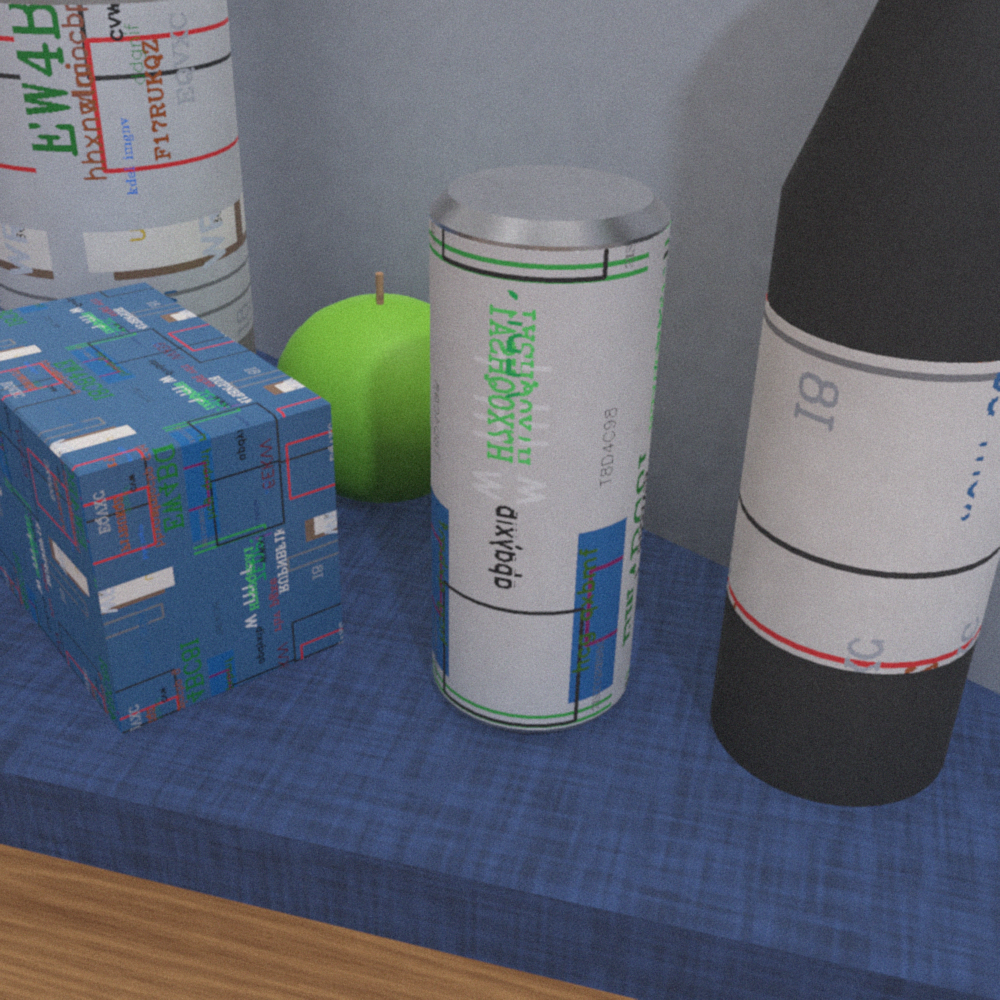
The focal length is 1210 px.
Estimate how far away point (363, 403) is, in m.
0.37
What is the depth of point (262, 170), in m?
0.48
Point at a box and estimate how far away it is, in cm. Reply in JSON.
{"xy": [162, 501], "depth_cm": 28.6}
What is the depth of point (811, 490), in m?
0.26
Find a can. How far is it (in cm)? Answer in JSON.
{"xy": [540, 436], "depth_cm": 26.4}
